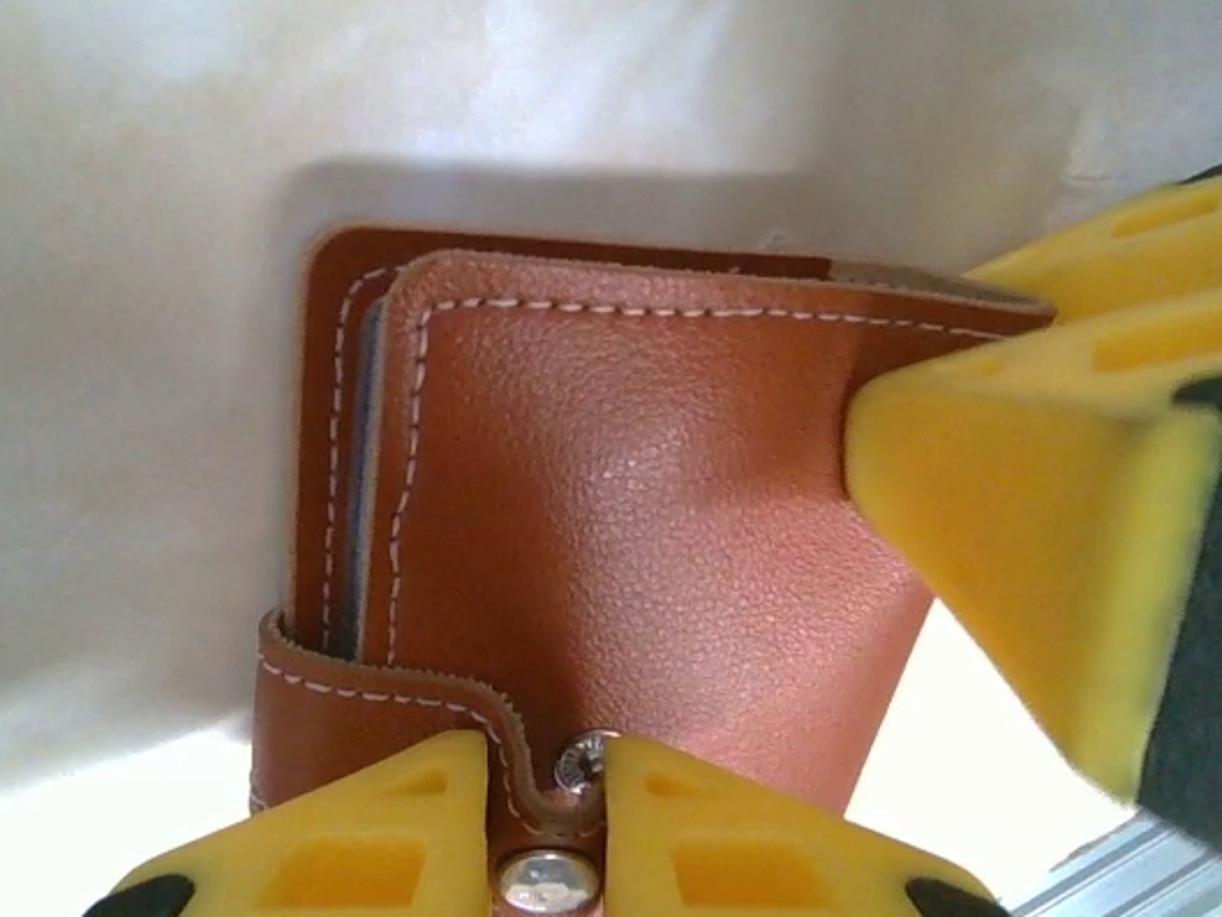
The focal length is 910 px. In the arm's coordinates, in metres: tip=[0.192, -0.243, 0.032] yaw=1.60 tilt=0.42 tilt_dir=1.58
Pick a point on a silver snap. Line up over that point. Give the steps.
Silver snap: at (548, 883)
Spot straight below the gripper: (549, 782)
Error right in the image ~ -0.005 m
Error up in the image ~ -0.003 m
Image right, in the arm's axes = (cos(yaw), sin(yaw)) = (cos(1.60), sin(1.60)) = (-0.029, 1.000)
Image up, in the arm's axes = (-sin(yaw), cos(yaw)) = (-1.000, -0.029)
Move = error right * image right + error up * image up = -0.005 * (-0.029, 1.000) + (-0.003) * (-1.000, -0.029) = (0.003, -0.005) m
New position = tip + move = (0.192, -0.243) + (0.003, -0.005) = (0.195, -0.248) m
Length of the move = sqrt(0.003**2 + (-0.005)**2) = 0.006 m
Lined up before the move (within 0.02 m)? 0.006 < 0.02, so yes
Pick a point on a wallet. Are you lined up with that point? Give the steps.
Wallet: at (580, 523)
Spot straight below the gripper: (549, 782)
Error right in the image ~ 0.004 m
Error up in the image ~ 0.029 m
Image right, in the arm's axes = (cos(yaw), sin(yaw)) = (cos(1.60), sin(1.60)) = (-0.029, 1.000)
Image up, in the arm's axes = (-sin(yaw), cos(yaw)) = (-1.000, -0.029)
Move = error right * image right + error up * image up = 0.004 * (-0.029, 1.000) + 0.029 * (-1.000, -0.029) = (-0.029, 0.003) m
New position = tip + move = (0.192, -0.243) + (-0.029, 0.003) = (0.163, -0.240) m
Length of the move = sqrt((-0.029)**2 + 0.003**2) = 0.029 m
Lined up (within 0.02 m)? 0.029 >= 0.02, so no
